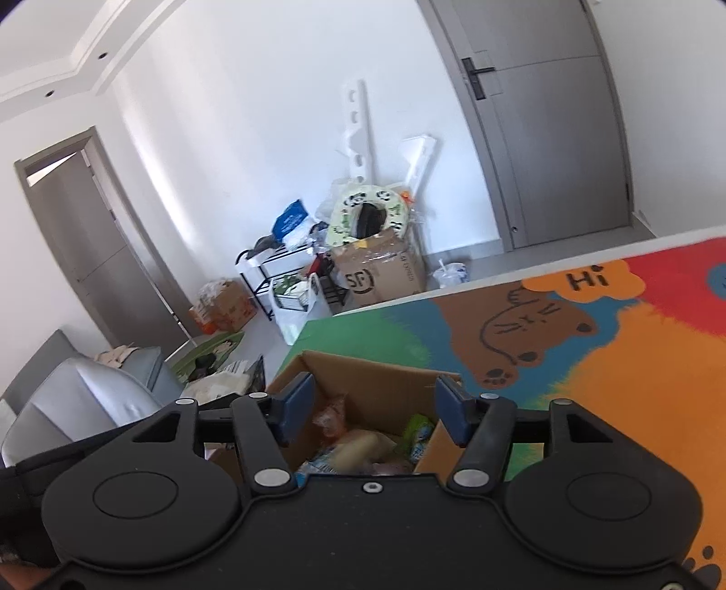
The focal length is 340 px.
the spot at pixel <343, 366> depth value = 0.28 m
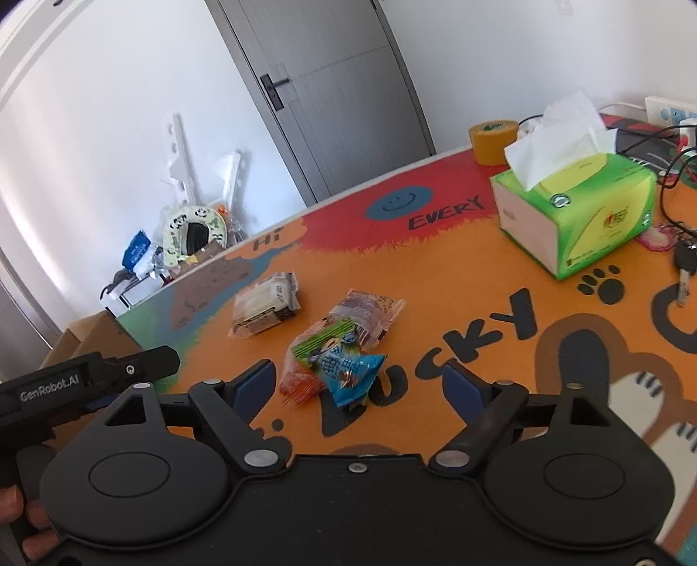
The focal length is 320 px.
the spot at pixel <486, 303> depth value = 0.24 m
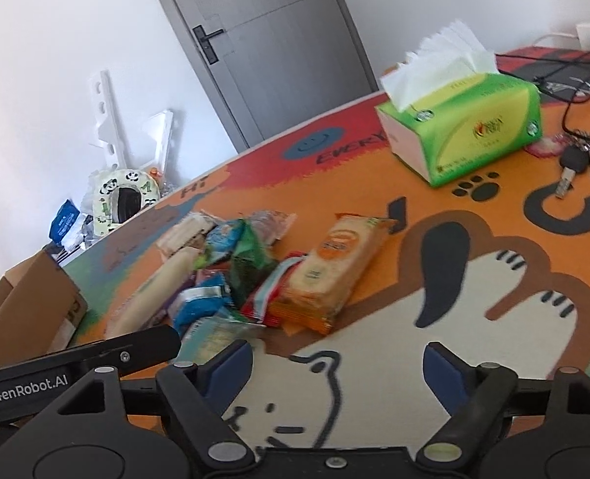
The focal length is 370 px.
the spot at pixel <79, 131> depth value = 1.80 m
